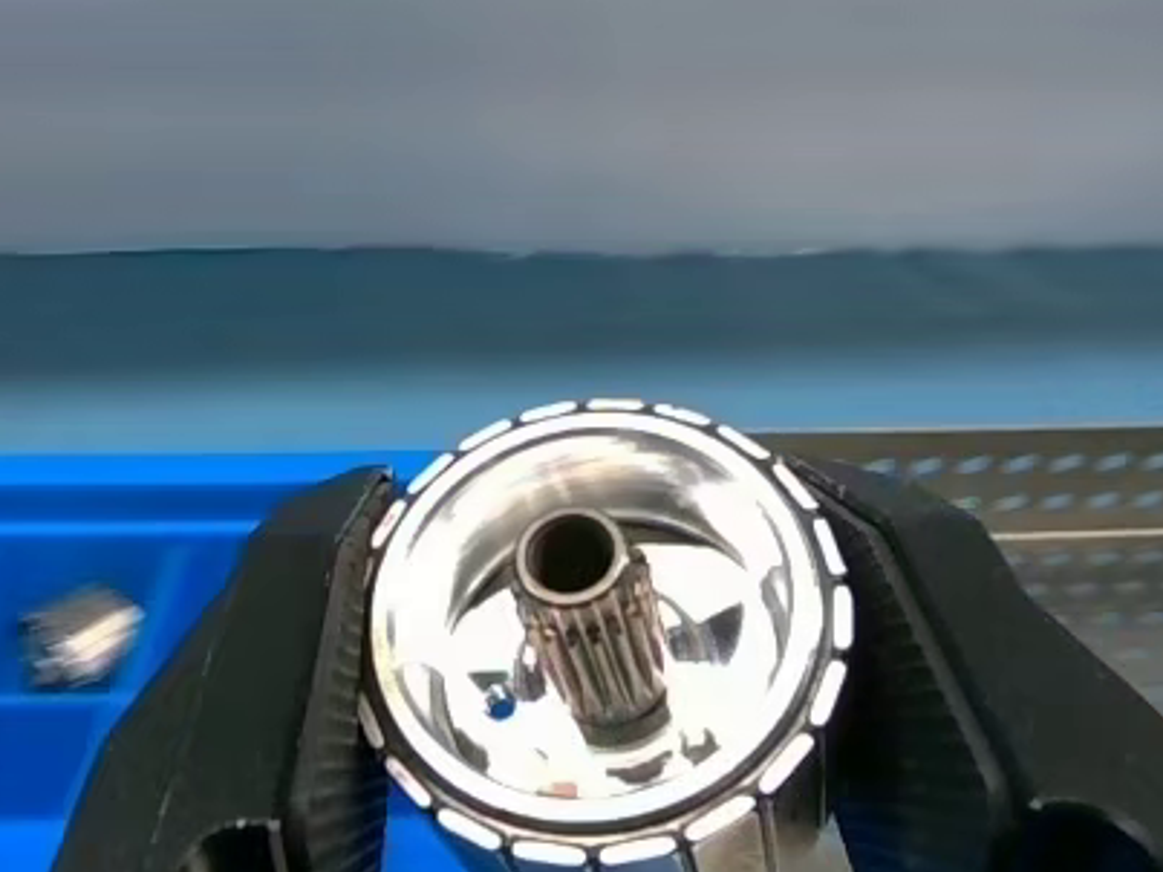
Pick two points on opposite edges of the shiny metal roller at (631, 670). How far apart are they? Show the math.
True span ≈ 3.2 cm
Endpoints: (368, 653), (840, 685)
Span in pixels = √((840 − 368)² + (685 − 653)²) = 473 px
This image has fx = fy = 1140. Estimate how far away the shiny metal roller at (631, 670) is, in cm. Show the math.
Depth = focal length × true span / span in pixels = 1140 × 3.2 / 473 = 7.7 cm
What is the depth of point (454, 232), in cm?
55.5
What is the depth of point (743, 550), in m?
0.085
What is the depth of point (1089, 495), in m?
0.379
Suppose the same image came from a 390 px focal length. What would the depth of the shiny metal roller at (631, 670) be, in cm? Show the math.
Depth = focal length × true span / span in pixels = 390 × 3.2 / 473 = 2.6 cm
